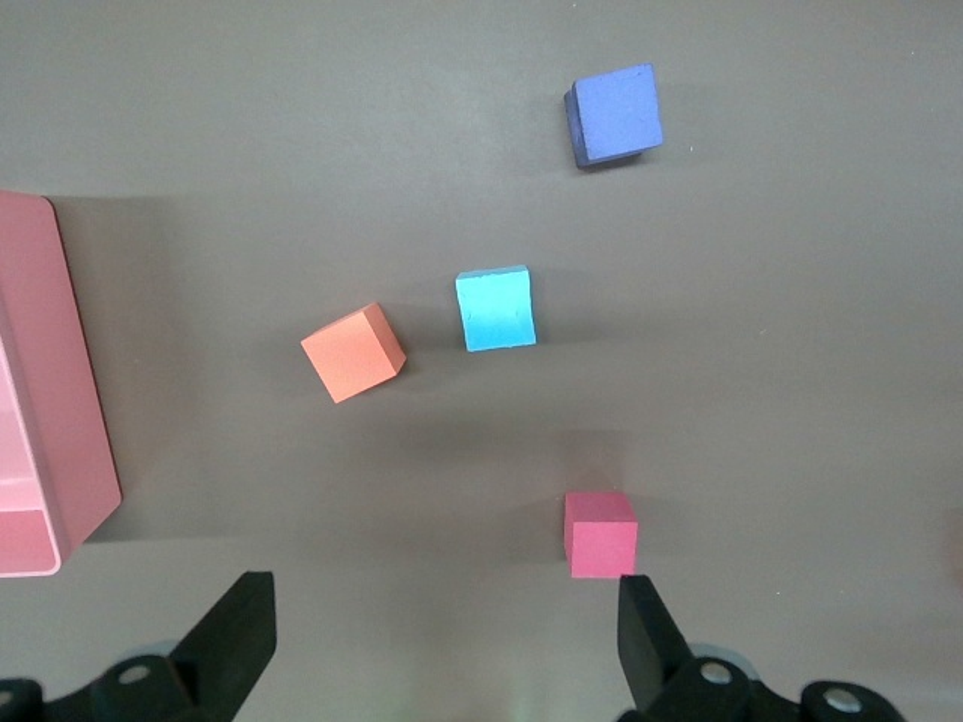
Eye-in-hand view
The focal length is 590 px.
(1) Which would be the incorrect pick if the instruction was 'take the one on the right in this view', the resting block @ <355, 352> or the blue block @ <610, 106>?
A) the resting block
B) the blue block
Solution: A
(2) If a laser pointer's dot moved from the resting block @ <355, 352> to the blue block @ <610, 106> on a screen displaying this picture, would it travel right or left?
A) right
B) left
Solution: A
